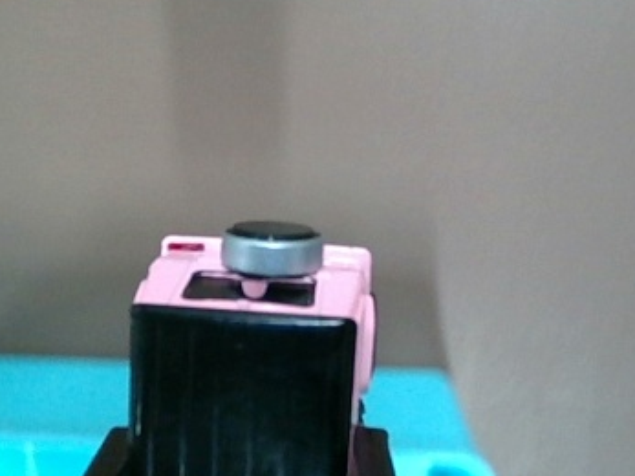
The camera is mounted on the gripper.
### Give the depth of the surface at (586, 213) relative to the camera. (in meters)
About 0.327 m.

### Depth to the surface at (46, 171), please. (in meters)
About 0.356 m.

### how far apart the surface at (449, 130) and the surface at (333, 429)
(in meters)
About 0.216 m.

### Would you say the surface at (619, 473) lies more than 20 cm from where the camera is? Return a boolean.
True

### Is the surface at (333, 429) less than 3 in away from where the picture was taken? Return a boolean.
False

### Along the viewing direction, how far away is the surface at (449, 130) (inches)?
About 12.8 in.

